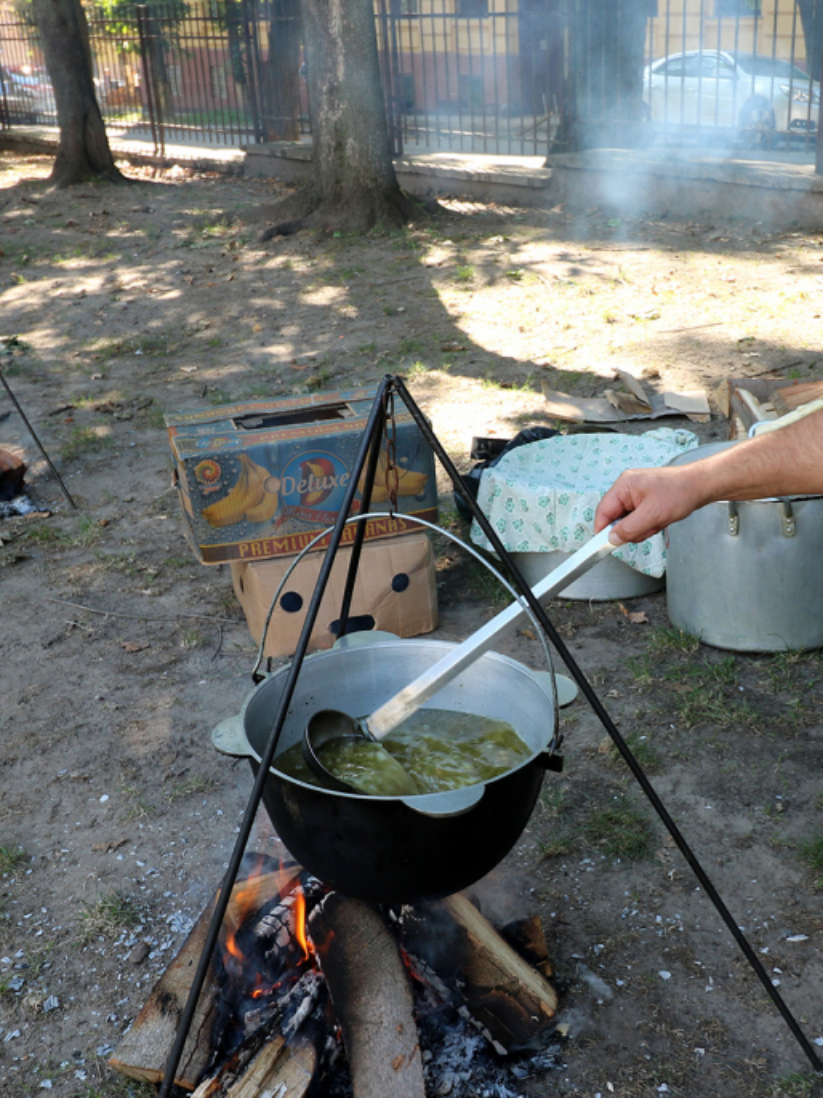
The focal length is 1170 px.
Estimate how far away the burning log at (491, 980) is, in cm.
245.5
